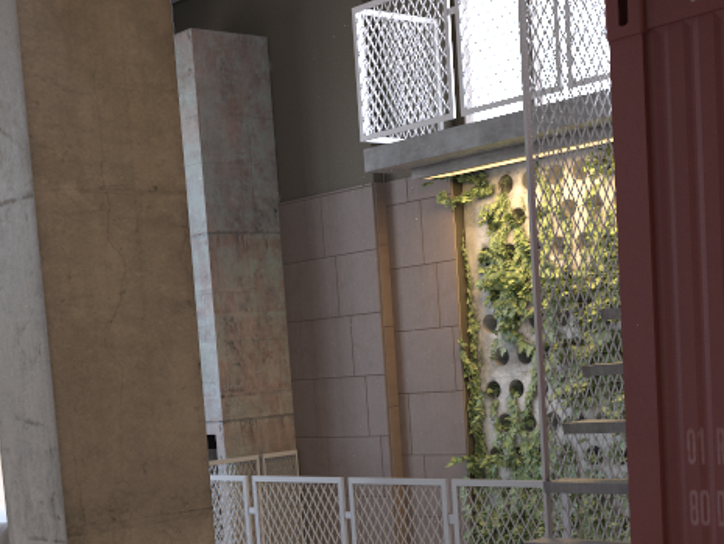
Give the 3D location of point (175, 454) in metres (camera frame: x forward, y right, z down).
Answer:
(4.02, -0.55, 0.53)

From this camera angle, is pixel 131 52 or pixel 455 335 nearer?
pixel 131 52

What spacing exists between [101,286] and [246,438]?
7845 mm

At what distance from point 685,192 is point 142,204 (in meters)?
2.62

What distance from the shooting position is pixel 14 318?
12.7 ft

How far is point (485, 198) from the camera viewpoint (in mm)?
10792

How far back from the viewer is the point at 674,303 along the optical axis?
5828 mm

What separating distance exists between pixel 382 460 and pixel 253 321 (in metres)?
1.67

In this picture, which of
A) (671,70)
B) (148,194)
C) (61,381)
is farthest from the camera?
(671,70)

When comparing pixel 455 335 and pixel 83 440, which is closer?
pixel 83 440

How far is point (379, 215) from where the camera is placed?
11.3m

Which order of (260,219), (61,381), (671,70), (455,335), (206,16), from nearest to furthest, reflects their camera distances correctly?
(61,381) < (671,70) < (455,335) < (260,219) < (206,16)

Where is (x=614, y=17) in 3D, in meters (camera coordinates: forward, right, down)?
(6.01, 1.02, -1.01)

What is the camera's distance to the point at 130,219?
400 cm

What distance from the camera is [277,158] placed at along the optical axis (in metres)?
12.1

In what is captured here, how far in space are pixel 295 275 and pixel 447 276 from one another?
1.65m

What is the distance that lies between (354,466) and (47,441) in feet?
25.7

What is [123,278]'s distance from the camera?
3.96 meters

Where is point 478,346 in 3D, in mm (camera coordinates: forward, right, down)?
(10829, 906, 588)

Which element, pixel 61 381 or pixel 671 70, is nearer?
pixel 61 381

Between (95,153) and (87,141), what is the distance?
0.04 m

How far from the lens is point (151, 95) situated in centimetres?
410

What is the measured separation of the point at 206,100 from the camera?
11.7m
